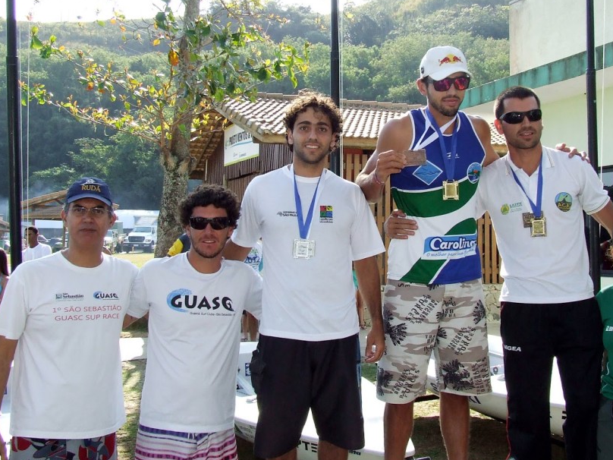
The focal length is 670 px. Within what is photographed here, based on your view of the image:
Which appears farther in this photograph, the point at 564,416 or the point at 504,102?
the point at 564,416

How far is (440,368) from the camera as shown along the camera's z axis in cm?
368

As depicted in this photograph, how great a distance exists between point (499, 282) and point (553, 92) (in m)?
5.88

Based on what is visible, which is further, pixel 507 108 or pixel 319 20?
pixel 319 20

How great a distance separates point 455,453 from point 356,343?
888 millimetres

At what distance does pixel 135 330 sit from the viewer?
13.1 m

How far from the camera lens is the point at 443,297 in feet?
11.9

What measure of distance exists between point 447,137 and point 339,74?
1636 mm

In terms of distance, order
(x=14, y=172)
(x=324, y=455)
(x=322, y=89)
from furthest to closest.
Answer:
(x=322, y=89) → (x=14, y=172) → (x=324, y=455)

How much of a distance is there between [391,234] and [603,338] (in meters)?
1.23

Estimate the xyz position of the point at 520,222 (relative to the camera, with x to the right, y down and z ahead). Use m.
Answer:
(1.17, -0.04, 3.62)

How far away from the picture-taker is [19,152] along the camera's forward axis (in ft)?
15.7

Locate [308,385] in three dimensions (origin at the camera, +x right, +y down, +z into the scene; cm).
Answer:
(1, 77, 335)

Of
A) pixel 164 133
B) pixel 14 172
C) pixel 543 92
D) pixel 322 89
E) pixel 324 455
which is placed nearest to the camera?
pixel 324 455

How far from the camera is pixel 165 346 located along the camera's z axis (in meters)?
3.22

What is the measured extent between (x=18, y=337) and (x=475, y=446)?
4.23 metres

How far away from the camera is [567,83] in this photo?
27.5ft

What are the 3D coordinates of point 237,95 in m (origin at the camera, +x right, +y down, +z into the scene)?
(-1.05, -2.04, 10.19)

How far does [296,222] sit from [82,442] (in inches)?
55.6

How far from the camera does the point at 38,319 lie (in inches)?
122

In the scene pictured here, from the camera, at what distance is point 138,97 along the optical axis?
11.3m

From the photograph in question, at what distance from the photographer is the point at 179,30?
9765mm

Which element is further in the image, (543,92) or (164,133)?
(164,133)
